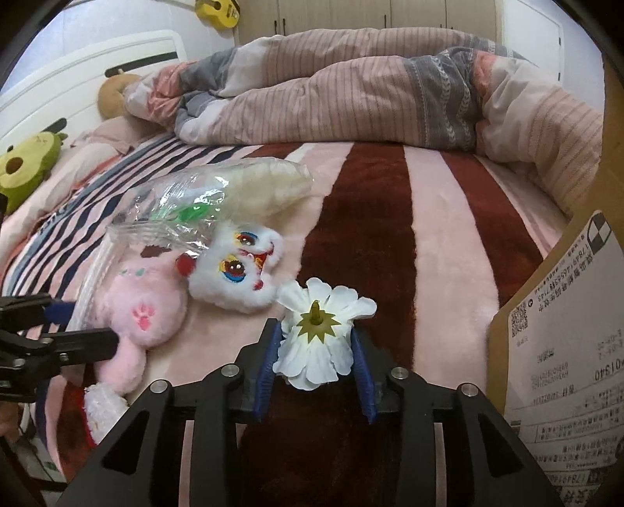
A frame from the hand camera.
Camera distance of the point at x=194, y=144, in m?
Close to 0.425 meters.
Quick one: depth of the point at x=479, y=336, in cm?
The camera is 10.8 centimeters from the point at x=479, y=336.
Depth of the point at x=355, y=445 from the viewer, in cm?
8.4 centimeters.
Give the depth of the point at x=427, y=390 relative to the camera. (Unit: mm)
Somewhere near 67 millimeters.
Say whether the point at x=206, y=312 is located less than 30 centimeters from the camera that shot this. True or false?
true
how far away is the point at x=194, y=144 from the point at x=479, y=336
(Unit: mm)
roughly 559 millimeters
